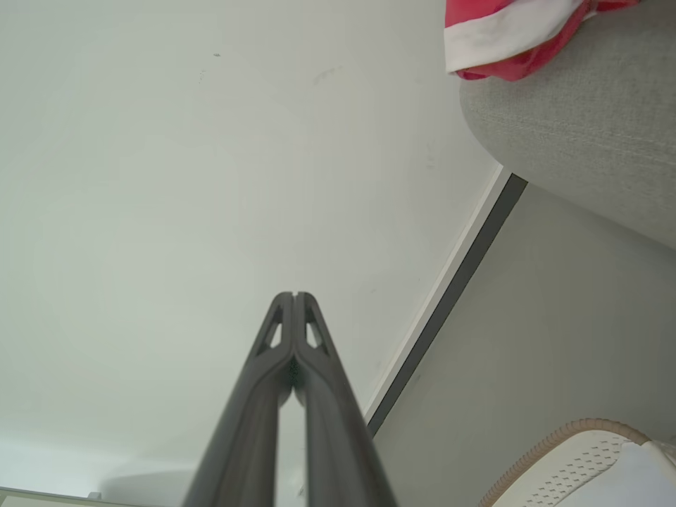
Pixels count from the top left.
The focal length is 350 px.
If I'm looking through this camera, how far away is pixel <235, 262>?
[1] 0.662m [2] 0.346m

[1] 0.662m

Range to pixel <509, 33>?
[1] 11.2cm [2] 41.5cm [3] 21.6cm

[3] 21.6cm

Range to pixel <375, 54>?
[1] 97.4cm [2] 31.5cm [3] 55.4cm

[3] 55.4cm

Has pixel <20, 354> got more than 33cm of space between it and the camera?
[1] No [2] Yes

[2] Yes

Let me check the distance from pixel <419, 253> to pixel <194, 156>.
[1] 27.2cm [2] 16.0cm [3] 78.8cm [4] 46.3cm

[4] 46.3cm

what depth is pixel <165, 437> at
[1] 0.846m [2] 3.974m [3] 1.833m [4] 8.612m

[1] 0.846m

